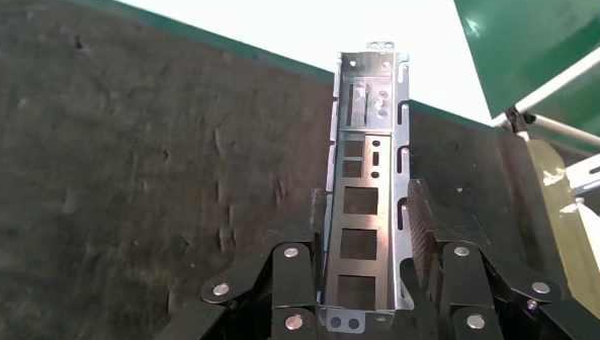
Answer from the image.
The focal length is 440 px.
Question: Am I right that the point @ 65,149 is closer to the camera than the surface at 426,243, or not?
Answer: nope

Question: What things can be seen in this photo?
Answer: A long metal bracket with cutouts, black gripper jaws, a dark worn surface, a bright white area, a green surface and some pale bars.

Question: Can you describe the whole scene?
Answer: A black two-sided gripper reaches in from the bottom of the view, with its jaws on either side of a long silvery metal part full of holes and slots. Beneath it is a dark, scuffed surface. Beyond that are a bright white area and a green surface, with pale bars and a yellowish piece off to the right.

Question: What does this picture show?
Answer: It shows a long, perforated metal part between the black jaws of a gripper, above a dark, worn surface.

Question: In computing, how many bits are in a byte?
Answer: Eight bits

